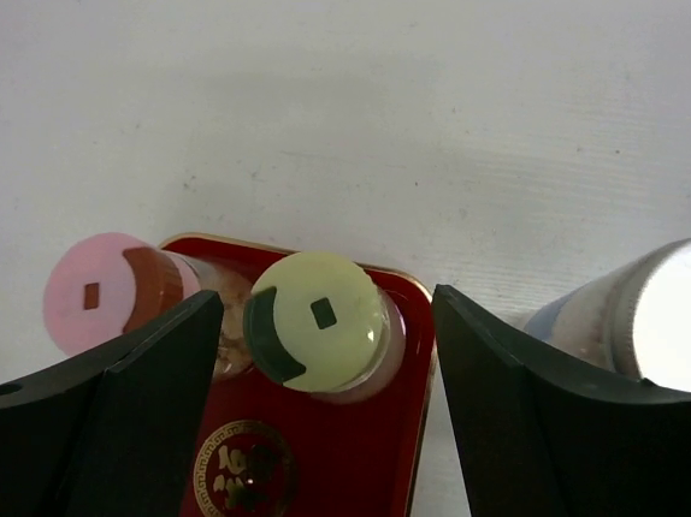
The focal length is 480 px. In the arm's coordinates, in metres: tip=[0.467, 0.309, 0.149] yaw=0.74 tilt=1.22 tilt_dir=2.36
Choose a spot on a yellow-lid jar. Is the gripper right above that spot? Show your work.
Yellow-lid jar: at (316, 324)
Going straight down, the gripper lands at: (329, 303)
Error right in the picture ≈ -0.005 m
Error up in the picture ≈ -0.007 m
Picture right, in the arm's axes = (cos(yaw), sin(yaw)) = (cos(0.74), sin(0.74)) = (0.738, 0.674)
Picture up, in the arm's axes = (-sin(yaw), cos(yaw)) = (-0.674, 0.738)
Move = error right × picture right + error up × picture up = -0.005 × (0.738, 0.674) + (-0.007) × (-0.674, 0.738) = (0.001, -0.009) m
Target = tip + move = (0.467, 0.309) + (0.001, -0.009) = (0.468, 0.300) m
Length of the move = √(0.001² + (-0.009)²) = 0.009 m
Lined up (within 0.02 m)? 0.009 < 0.02, so yes
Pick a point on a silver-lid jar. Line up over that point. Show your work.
Silver-lid jar: at (677, 318)
Going straight down, the gripper lands at: (329, 303)
Error right in the picture ≈ 0.086 m
Error up in the picture ≈ -0.015 m
Picture right, in the arm's axes = (cos(yaw), sin(yaw)) = (cos(0.74), sin(0.74)) = (0.738, 0.674)
Picture up, in the arm's axes = (-sin(yaw), cos(yaw)) = (-0.674, 0.738)
Move = error right × picture right + error up × picture up = 0.086 × (0.738, 0.674) + (-0.015) × (-0.674, 0.738) = (0.074, 0.047) m
Target = tip + move = (0.467, 0.309) + (0.074, 0.047) = (0.541, 0.356) m
Length of the move = √(0.074² + 0.047²) = 0.088 m
Lined up before the move (within 0.02 m)? 0.088 ≥ 0.02, so no
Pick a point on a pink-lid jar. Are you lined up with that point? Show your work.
Pink-lid jar: at (96, 293)
Going straight down, the gripper lands at: (329, 303)
Error right in the picture ≈ -0.084 m
Error up in the picture ≈ 0.006 m
Picture right, in the arm's axes = (cos(yaw), sin(yaw)) = (cos(0.74), sin(0.74)) = (0.738, 0.674)
Picture up, in the arm's axes = (-sin(yaw), cos(yaw)) = (-0.674, 0.738)
Move = error right × picture right + error up × picture up = -0.084 × (0.738, 0.674) + 0.006 × (-0.674, 0.738) = (-0.066, -0.052) m
Target = tip + move = (0.467, 0.309) + (-0.066, -0.052) = (0.401, 0.257) m
Length of the move = √((-0.066)² + (-0.052)²) = 0.084 m
Lined up (within 0.02 m)? 0.084 ≥ 0.02, so no
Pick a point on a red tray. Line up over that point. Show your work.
Red tray: at (316, 474)
Going straight down, the gripper lands at: (329, 303)
Error right in the picture ≈ -0.027 m
Error up in the picture ≈ -0.065 m
Picture right, in the arm's axes = (cos(yaw), sin(yaw)) = (cos(0.74), sin(0.74)) = (0.738, 0.674)
Picture up, in the arm's axes = (-sin(yaw), cos(yaw)) = (-0.674, 0.738)
Move = error right × picture right + error up × picture up = -0.027 × (0.738, 0.674) + (-0.065) × (-0.674, 0.738) = (0.024, -0.066) m
Target = tip + move = (0.467, 0.309) + (0.024, -0.066) = (0.491, 0.243) m
Length of the move = √(0.024² + (-0.066)²) = 0.070 m
Lined up before the move (within 0.02 m)? 0.070 ≥ 0.02, so no
